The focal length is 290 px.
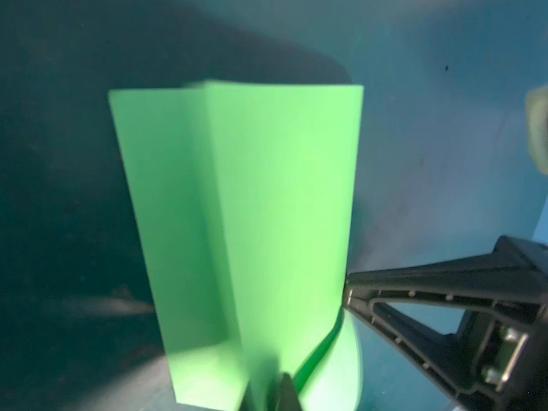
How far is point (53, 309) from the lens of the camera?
0.242ft

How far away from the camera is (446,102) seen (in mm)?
175

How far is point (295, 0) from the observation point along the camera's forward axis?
95 millimetres

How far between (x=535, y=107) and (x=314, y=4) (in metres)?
0.089

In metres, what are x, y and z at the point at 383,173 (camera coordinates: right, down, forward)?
(0.058, -0.015, 0.153)

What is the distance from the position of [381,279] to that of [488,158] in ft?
0.584

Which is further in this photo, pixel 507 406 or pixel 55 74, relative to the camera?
pixel 507 406

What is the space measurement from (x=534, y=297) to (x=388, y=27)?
0.118 meters

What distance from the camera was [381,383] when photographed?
0.229 m

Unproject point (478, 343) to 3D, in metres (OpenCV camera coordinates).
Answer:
(0.088, 0.056, 0.123)

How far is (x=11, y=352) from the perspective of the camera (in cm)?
7.0

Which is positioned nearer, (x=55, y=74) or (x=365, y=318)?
(x=55, y=74)

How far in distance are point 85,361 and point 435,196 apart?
0.207 m

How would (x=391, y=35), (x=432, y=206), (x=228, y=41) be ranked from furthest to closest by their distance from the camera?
(x=432, y=206), (x=391, y=35), (x=228, y=41)

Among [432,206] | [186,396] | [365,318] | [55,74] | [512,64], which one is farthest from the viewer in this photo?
[512,64]

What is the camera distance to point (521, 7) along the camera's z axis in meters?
0.211

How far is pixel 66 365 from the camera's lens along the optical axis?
79 millimetres

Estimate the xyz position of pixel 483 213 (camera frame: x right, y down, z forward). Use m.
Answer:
(0.199, 0.008, 0.274)

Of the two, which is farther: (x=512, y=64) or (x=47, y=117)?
(x=512, y=64)

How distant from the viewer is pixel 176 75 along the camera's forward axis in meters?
0.078

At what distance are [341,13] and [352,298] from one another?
0.120m

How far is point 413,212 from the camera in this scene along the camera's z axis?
0.183 m

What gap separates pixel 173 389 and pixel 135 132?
86mm
